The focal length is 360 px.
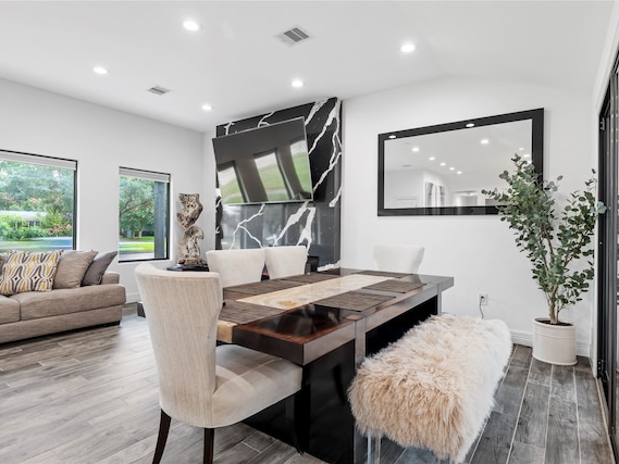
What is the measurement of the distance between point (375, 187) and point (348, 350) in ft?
9.48

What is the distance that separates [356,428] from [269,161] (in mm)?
3799

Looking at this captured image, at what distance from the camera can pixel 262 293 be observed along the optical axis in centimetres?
202

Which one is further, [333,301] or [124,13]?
[124,13]

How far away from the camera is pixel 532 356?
10.00 ft

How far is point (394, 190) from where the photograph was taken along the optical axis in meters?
4.07

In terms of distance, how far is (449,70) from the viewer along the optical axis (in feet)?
11.7

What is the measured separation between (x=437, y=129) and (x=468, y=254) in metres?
1.36

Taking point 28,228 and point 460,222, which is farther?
point 28,228

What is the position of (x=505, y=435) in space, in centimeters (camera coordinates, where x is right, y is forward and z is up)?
(106, 190, -110)

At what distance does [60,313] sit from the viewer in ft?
12.0

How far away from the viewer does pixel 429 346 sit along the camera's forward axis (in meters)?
1.84

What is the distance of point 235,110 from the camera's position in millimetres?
5057

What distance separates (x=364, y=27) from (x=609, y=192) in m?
2.11

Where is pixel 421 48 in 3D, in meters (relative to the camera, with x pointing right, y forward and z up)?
(1.00, 3.17, 1.64)

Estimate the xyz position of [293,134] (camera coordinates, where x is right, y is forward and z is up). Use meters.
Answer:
(-0.20, 4.51, 1.23)

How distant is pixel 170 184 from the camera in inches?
231

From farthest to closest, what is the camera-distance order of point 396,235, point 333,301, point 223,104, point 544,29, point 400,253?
1. point 223,104
2. point 396,235
3. point 400,253
4. point 544,29
5. point 333,301

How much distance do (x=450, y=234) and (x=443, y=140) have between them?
3.27 ft

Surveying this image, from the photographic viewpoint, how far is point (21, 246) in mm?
4427

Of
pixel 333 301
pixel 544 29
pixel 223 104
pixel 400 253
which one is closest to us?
pixel 333 301

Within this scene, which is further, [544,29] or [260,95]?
[260,95]

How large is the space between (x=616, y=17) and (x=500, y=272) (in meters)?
2.23
